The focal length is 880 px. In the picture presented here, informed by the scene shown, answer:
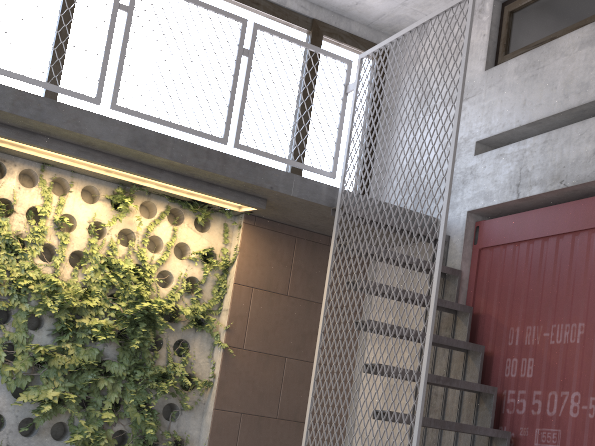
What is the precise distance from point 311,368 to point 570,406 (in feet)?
7.93

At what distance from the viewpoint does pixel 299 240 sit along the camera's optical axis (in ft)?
24.0

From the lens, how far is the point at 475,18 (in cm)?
726

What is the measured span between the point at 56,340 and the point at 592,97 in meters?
4.10

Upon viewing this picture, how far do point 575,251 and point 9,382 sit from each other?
4.03m

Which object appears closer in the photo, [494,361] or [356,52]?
[494,361]

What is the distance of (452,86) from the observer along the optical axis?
7312mm

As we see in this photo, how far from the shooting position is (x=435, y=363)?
6.55 meters

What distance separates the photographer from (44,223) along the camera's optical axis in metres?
6.53

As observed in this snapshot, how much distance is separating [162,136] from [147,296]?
4.49ft

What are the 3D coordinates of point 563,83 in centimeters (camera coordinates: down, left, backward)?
(-95, -183, -609)

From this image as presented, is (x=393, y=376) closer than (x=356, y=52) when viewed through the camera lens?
Yes

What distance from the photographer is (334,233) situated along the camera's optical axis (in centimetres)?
636

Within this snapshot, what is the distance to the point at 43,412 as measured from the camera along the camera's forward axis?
6233 mm

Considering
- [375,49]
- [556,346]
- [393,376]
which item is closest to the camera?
[393,376]

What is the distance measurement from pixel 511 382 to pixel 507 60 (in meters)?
2.51

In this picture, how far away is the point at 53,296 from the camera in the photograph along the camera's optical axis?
20.7 ft

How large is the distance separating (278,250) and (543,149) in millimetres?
2285

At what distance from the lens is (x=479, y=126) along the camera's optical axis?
269 inches

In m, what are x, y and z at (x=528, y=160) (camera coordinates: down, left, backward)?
(-0.44, -1.63, -6.21)

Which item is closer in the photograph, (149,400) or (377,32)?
(149,400)

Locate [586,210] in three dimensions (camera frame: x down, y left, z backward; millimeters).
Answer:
(-80, -1888, -5707)

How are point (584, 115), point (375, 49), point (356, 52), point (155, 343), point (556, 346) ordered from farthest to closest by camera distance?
point (356, 52)
point (155, 343)
point (375, 49)
point (584, 115)
point (556, 346)
